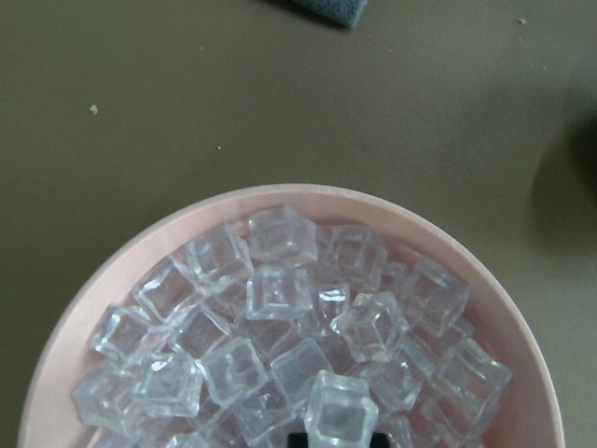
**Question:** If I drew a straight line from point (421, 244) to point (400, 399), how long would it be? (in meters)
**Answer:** 0.072 m

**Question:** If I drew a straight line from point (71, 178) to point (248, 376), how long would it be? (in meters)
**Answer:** 0.172 m

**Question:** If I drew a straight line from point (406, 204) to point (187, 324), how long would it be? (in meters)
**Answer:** 0.152 m

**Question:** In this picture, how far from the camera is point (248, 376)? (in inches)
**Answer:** 7.7 in

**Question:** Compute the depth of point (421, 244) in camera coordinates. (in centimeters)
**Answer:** 18.5 cm

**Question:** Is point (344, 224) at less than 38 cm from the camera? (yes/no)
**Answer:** Yes

